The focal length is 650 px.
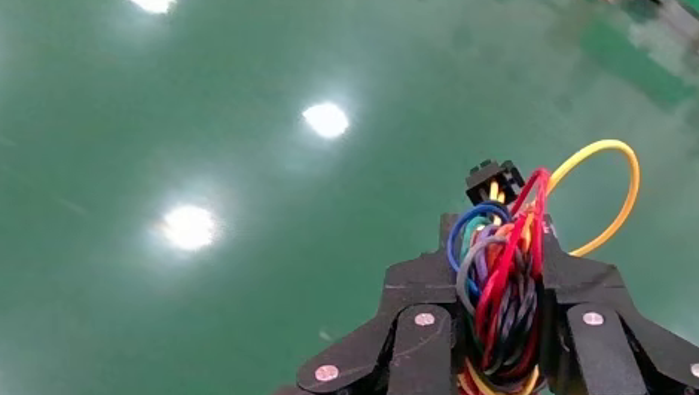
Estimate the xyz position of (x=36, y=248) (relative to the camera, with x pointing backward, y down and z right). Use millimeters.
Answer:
(-1612, 122, -708)

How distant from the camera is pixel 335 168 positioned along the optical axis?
2340mm

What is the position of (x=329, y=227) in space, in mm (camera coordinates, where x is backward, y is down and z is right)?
(-2108, 99, -56)

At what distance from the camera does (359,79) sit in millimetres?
2844

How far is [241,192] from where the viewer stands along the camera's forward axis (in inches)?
80.52

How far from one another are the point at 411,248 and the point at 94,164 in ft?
3.25

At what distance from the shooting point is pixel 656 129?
4.39 m

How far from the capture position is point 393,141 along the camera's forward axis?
264.1 cm

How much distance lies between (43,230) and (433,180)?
4.642 feet

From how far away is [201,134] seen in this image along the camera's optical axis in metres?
2.14

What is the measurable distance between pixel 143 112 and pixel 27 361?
35.03 inches

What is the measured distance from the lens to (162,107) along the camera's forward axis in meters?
2.14

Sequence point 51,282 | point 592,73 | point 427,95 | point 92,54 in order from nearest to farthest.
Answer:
1. point 51,282
2. point 92,54
3. point 427,95
4. point 592,73

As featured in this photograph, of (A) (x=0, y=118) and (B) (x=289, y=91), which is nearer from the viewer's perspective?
(A) (x=0, y=118)

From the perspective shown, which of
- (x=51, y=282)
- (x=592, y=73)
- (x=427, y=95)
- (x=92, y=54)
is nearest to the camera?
(x=51, y=282)

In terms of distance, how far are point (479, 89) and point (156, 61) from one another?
1716 mm

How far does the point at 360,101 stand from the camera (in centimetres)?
272.6

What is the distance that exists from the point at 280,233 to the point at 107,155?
0.51 meters

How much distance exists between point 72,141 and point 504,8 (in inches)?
133.61

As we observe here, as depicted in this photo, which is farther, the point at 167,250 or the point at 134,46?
the point at 134,46

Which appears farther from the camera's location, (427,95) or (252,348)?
(427,95)

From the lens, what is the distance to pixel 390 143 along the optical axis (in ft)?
8.60

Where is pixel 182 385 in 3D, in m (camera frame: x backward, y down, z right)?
(-1.524, 0.428, -0.372)
